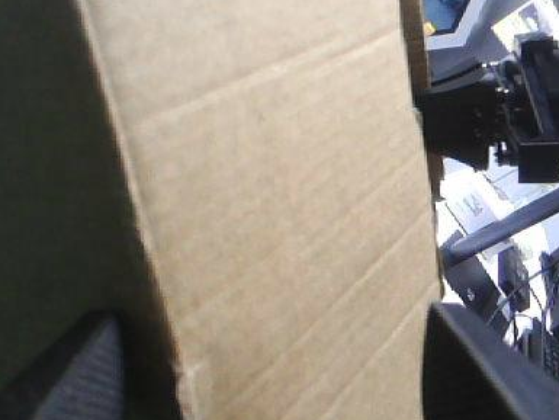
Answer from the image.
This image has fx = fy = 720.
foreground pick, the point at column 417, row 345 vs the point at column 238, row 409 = The point at column 238, row 409.
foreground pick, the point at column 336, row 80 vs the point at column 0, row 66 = The point at column 0, row 66.
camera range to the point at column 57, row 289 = 12.4 centimeters.
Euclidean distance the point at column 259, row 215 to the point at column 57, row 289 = 3.8 centimeters.
